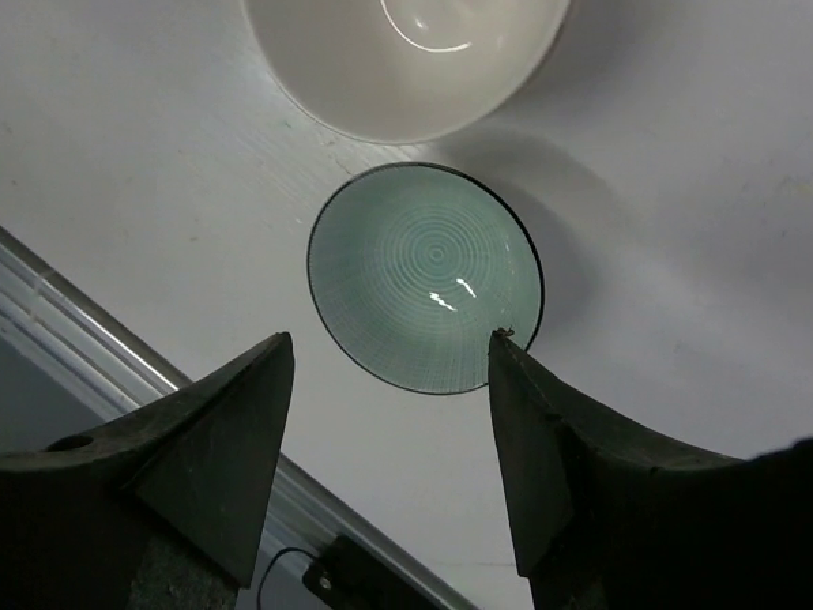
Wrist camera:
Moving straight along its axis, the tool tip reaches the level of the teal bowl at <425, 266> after 10.5 centimetres.
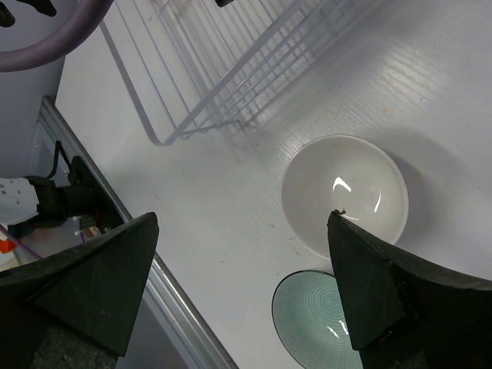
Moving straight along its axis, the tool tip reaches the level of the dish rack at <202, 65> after 30.9 centimetres.
